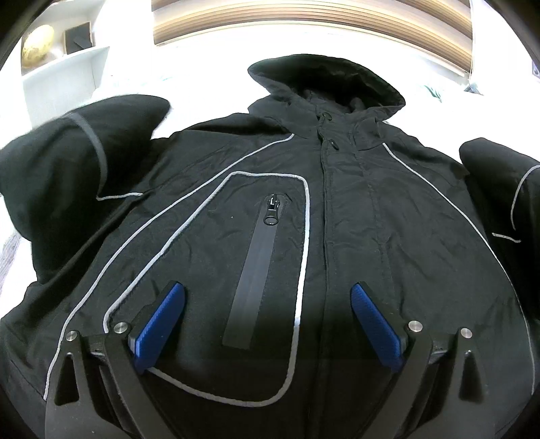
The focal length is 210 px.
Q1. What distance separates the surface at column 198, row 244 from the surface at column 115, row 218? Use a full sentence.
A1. The estimated distance from the surface at column 115, row 218 to the surface at column 198, row 244 is 8.8 cm.

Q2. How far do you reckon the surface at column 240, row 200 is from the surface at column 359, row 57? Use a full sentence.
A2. The distance from the surface at column 240, row 200 to the surface at column 359, row 57 is 82.0 cm.

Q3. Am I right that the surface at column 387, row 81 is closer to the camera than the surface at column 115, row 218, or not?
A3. No

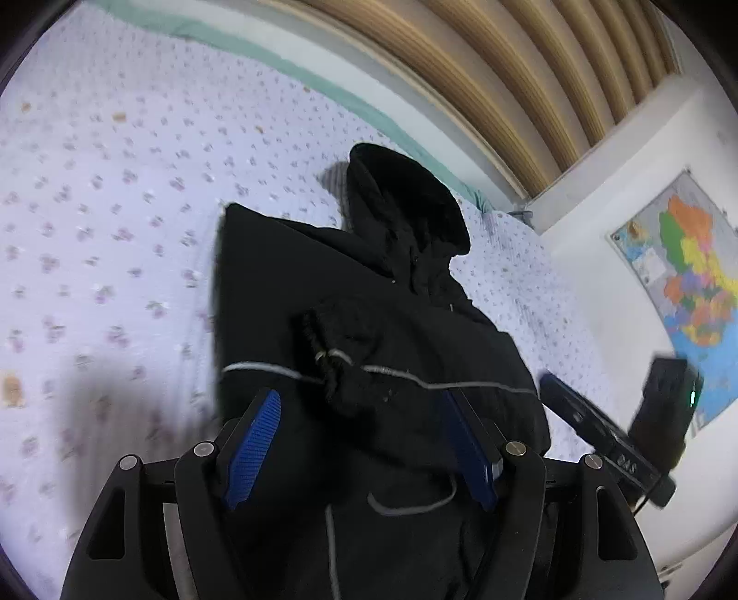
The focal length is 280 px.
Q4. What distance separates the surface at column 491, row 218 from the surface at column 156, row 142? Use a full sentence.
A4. The estimated distance from the surface at column 156, row 142 to the surface at column 491, row 218 is 96.6 cm.

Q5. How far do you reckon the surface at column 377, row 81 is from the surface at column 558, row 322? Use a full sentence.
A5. The distance from the surface at column 377, row 81 to the surface at column 558, row 322 is 87.7 cm.

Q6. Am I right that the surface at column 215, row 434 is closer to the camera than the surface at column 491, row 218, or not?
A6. Yes

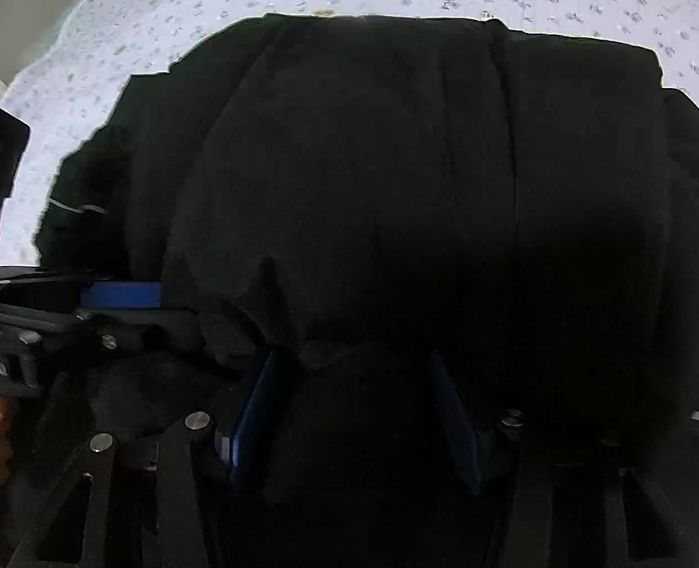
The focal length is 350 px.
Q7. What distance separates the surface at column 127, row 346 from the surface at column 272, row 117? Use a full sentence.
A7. The estimated distance from the surface at column 272, row 117 to the surface at column 127, row 346 is 11.3 cm.

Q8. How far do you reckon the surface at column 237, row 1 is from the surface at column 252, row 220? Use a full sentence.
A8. The distance from the surface at column 237, row 1 to the surface at column 252, row 220 is 38.1 cm.

